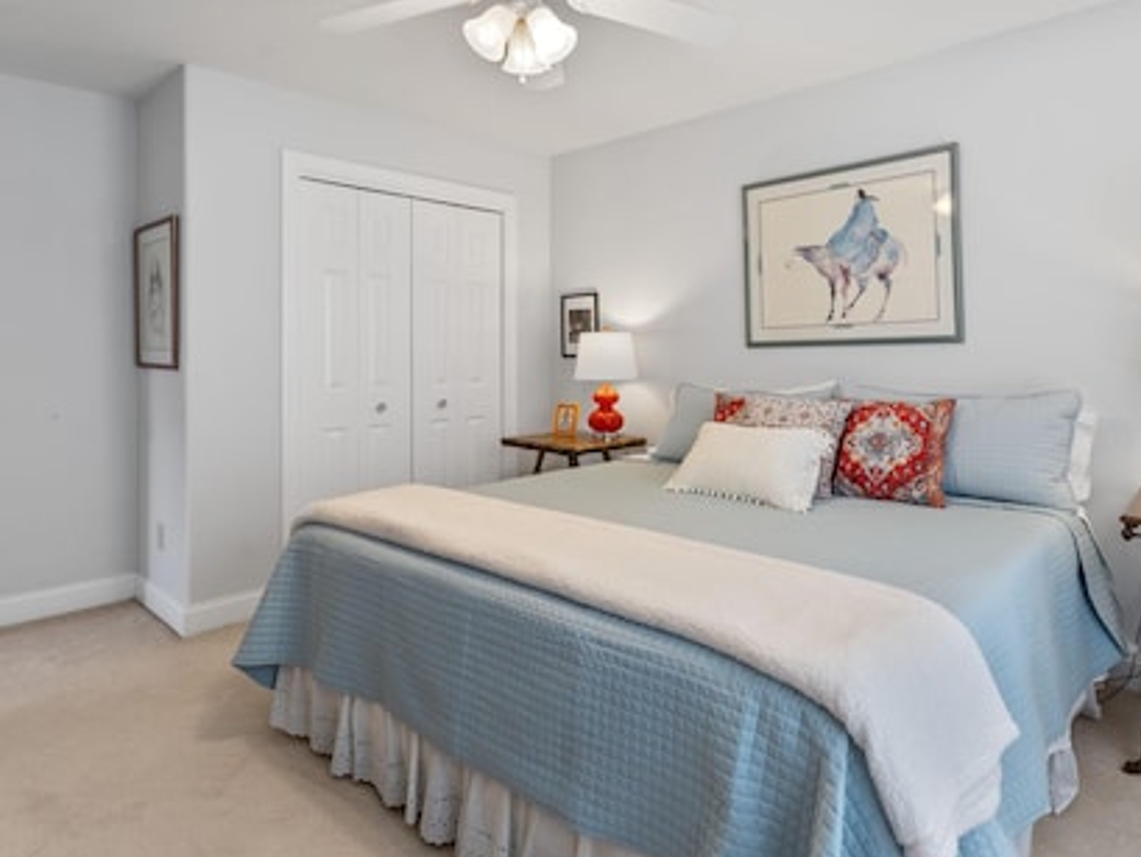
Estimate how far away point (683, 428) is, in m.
3.352
